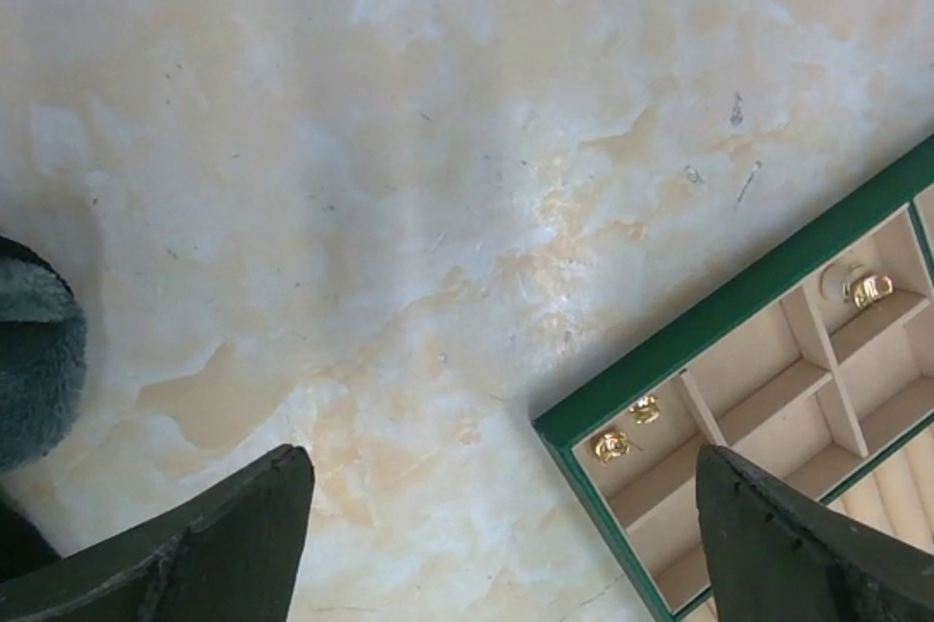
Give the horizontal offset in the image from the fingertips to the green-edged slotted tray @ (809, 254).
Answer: right by 10.4 cm
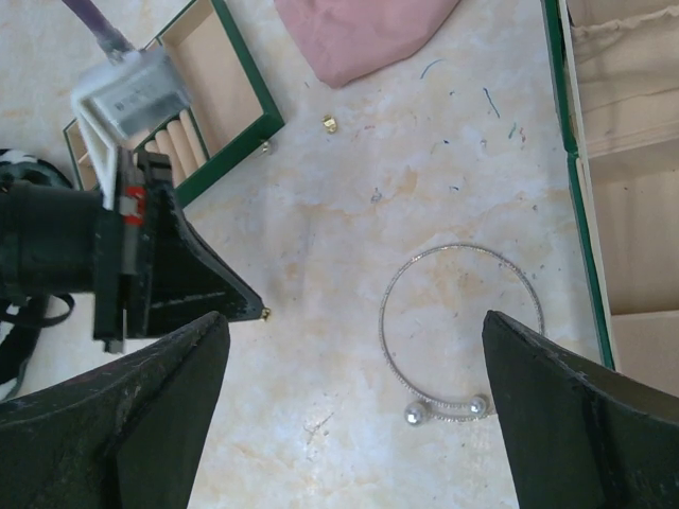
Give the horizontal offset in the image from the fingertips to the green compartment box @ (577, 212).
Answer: right by 10.8 cm
